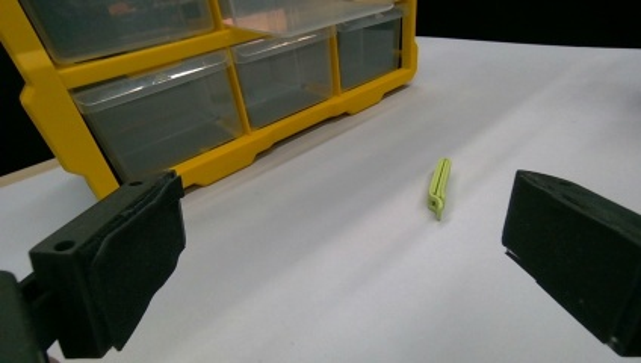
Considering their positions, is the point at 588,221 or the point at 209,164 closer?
the point at 588,221

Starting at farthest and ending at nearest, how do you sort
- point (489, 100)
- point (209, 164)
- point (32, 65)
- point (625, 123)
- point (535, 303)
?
1. point (489, 100)
2. point (625, 123)
3. point (209, 164)
4. point (32, 65)
5. point (535, 303)

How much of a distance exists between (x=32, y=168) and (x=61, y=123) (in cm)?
21.6

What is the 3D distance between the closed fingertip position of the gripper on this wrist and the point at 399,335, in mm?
91

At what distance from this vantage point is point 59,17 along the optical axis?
0.666 ft

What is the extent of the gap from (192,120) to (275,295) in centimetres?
17.3

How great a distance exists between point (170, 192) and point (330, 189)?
193 millimetres

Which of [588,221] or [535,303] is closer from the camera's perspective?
[588,221]

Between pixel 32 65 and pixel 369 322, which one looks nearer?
pixel 369 322

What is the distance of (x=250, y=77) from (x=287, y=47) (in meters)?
0.05

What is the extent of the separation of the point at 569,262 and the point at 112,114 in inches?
10.87

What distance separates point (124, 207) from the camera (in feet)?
0.24

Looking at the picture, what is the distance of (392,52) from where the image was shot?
416 mm

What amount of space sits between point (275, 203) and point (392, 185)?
9.6cm

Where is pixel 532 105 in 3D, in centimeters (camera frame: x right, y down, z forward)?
(24.2, -8.7, 37.1)

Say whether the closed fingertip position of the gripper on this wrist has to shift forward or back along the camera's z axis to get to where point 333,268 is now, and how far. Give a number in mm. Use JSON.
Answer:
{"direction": "forward", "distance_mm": 90}

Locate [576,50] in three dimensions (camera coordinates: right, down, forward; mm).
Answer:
(417, -214, 530)

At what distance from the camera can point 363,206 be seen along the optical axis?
0.822ft

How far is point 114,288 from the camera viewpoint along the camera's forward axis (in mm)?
66

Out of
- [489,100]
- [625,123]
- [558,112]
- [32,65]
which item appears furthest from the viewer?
[489,100]

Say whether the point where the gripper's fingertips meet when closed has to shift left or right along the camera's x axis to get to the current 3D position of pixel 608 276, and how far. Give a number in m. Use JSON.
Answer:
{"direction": "right", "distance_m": 0.045}

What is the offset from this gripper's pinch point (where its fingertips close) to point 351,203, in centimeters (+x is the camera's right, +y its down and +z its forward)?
(1.4, 0.9, 14.2)

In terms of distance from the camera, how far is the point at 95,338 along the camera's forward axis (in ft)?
0.20

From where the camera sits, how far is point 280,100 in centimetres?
33.4

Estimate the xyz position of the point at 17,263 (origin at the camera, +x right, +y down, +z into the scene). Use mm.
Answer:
(-218, 59, 234)

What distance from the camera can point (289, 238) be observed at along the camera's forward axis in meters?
0.23

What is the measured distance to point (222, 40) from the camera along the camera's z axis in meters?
0.27
